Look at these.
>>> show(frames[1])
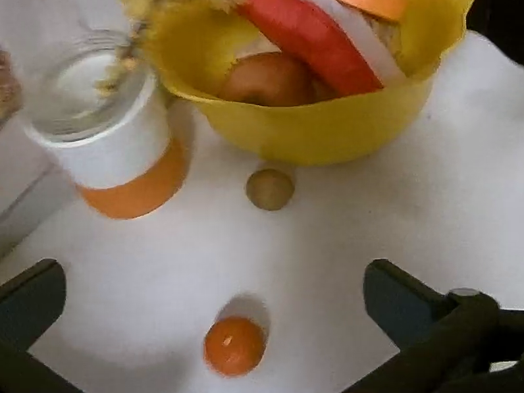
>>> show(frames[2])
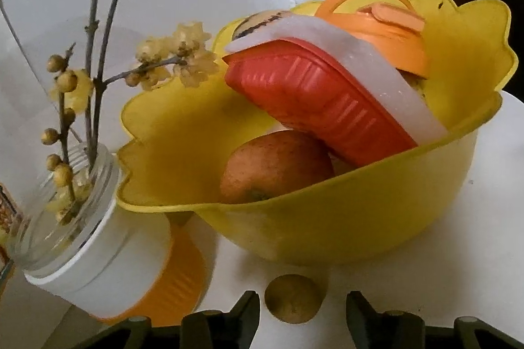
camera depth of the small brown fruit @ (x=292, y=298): 162 mm
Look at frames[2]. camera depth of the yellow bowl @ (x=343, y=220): 121 mm
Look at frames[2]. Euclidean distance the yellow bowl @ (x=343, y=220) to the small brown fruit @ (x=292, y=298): 60 mm
